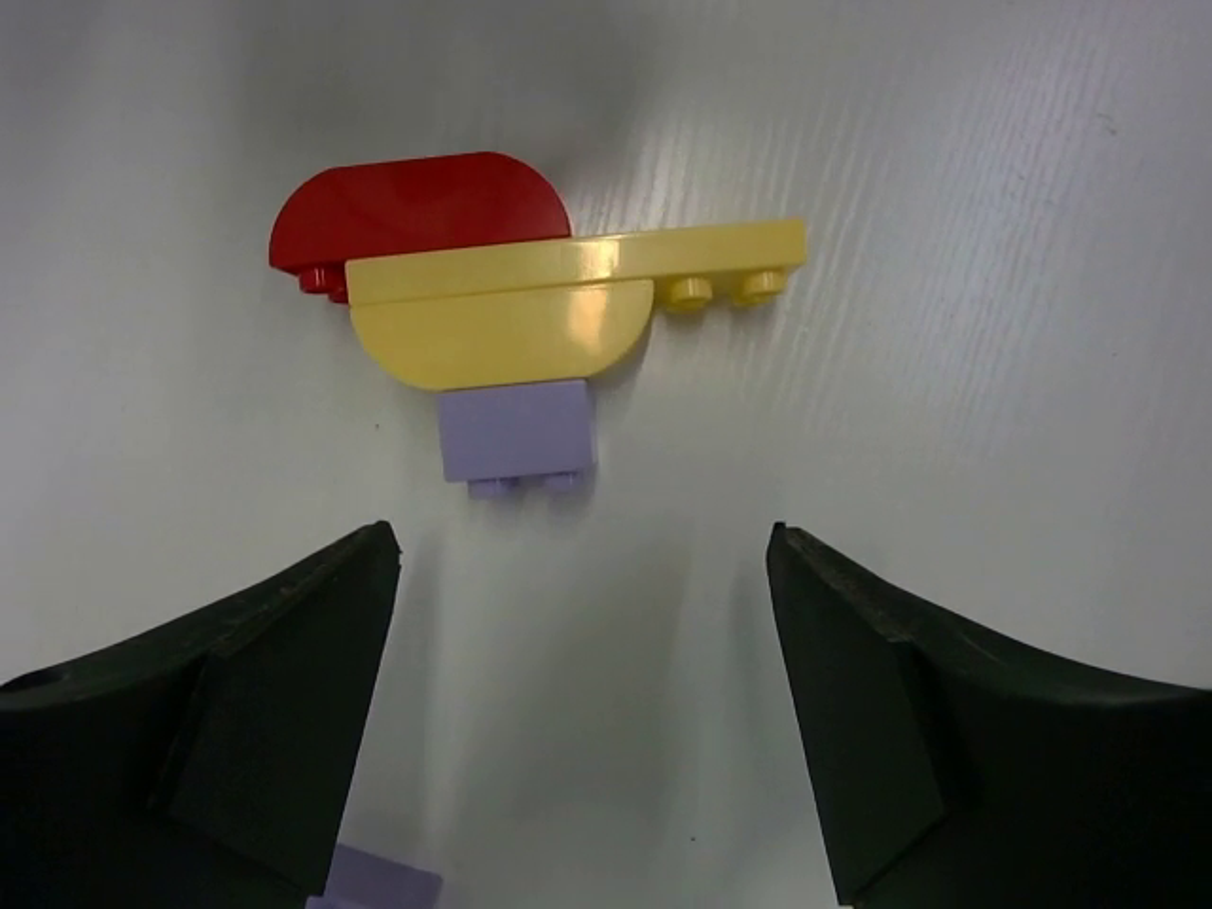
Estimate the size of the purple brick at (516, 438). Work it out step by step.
Physical span ≈ 3.2 cm
Opposite edges: (441, 446), (592, 432)
Apparent span = √((592 − 441)² + (446 − 432)²) = 152 px
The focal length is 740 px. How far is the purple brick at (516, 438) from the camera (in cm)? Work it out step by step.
Depth = focal length × physical span / apparent span = 740 × 3.2 / 152 = 15.6 cm
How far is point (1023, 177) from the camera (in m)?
0.179
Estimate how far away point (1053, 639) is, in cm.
18.6
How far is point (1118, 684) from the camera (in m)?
0.071
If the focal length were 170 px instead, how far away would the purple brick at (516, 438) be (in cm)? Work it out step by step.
Depth = focal length × physical span / apparent span = 170 × 3.2 / 152 = 3.6 cm
